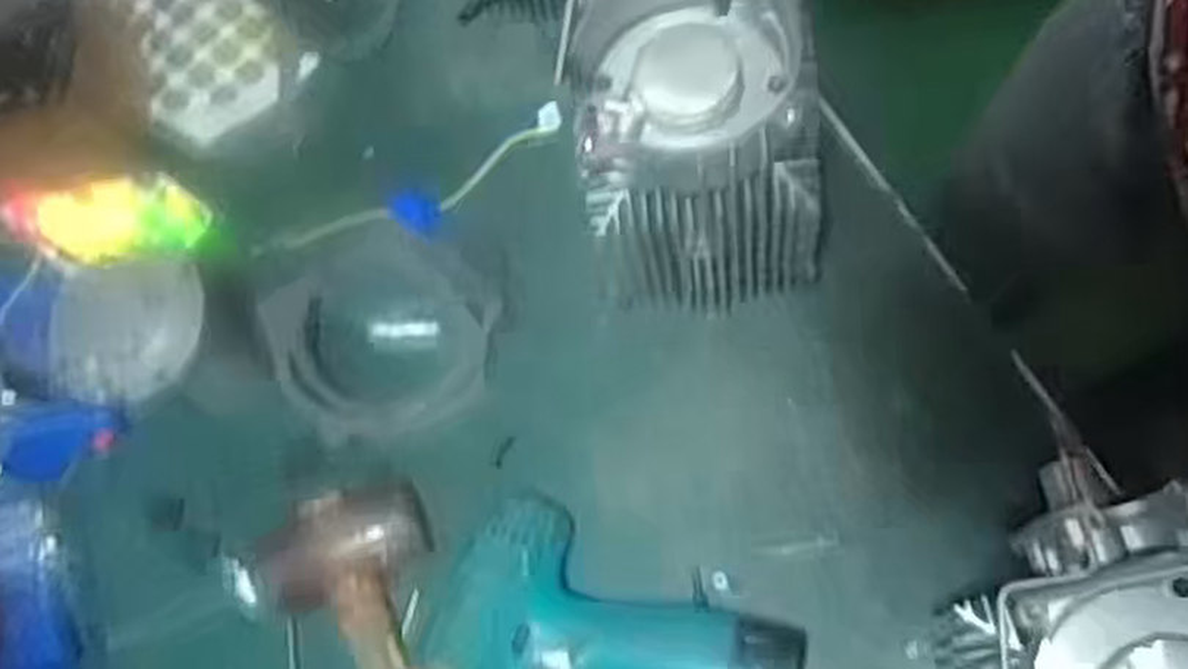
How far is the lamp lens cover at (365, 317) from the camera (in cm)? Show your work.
Edge pixels: (259, 313), (502, 313)
Real size ≈ 14.9 cm
Size in pixels = 502 - 259 = 243 px
Focal length ≈ 1160 px
Distance from the camera = focal length · real size / size in pixels = 1160 · 14.9 / 243 = 71.1 cm
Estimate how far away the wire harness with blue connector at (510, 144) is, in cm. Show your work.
Edge pixels: (255, 256), (559, 109)
Real size ≈ 21.8 cm
Size in pixels = √((559 - 255)² + (256 - 109)²) = 338 px
Distance from the camera = focal length · real size / size in pixels = 1160 · 21.8 / 338 = 74.8 cm
